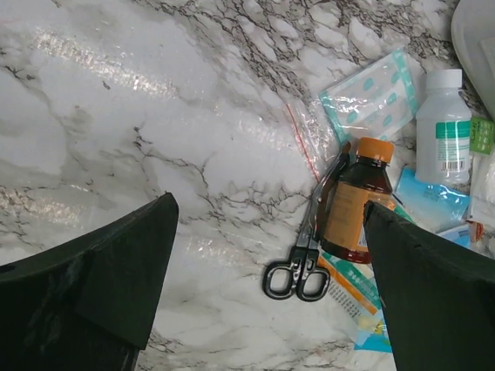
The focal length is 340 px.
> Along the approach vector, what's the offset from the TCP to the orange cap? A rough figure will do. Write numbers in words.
ten centimetres
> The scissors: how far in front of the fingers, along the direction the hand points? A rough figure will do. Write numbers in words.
four centimetres
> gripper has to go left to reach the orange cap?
no
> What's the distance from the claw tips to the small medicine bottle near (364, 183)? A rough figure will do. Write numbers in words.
fourteen centimetres
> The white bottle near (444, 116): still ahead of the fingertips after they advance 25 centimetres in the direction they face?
no
